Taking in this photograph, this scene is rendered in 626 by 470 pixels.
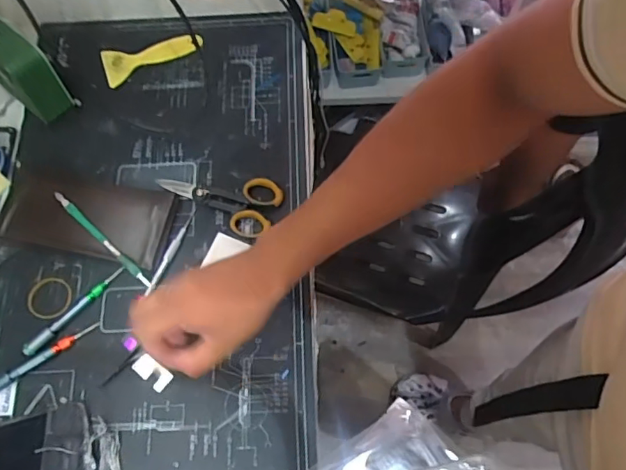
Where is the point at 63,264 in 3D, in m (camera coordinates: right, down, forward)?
(-0.266, 0.032, 0.547)

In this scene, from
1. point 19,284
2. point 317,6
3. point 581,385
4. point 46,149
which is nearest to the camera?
point 581,385

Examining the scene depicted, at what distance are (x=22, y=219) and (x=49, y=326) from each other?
0.121 m

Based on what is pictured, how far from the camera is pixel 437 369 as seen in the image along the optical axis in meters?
1.245

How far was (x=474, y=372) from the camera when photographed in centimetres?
123.6

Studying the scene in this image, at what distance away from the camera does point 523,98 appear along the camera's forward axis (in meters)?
0.346

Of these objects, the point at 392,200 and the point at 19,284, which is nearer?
the point at 392,200

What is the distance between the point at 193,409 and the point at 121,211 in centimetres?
21.9

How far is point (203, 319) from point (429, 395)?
879mm

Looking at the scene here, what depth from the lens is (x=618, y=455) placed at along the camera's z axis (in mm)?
374

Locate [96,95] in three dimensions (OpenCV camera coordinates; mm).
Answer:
(-263, -169, 623)

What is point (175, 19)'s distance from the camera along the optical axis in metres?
0.644

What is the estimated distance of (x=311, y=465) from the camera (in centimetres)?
47.0

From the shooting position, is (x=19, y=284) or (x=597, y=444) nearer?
(x=597, y=444)

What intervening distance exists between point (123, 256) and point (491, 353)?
0.990 meters

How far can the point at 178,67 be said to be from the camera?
62.9cm

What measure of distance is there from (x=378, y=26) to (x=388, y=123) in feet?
2.874

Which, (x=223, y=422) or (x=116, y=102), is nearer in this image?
(x=223, y=422)

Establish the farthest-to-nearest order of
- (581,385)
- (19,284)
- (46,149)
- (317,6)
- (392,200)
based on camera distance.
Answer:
(317,6)
(46,149)
(19,284)
(581,385)
(392,200)

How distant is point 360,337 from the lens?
127.2 cm

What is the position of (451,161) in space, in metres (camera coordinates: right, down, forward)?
(0.105, -0.056, 0.389)

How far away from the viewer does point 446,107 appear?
358 mm

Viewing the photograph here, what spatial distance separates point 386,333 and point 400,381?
124 mm
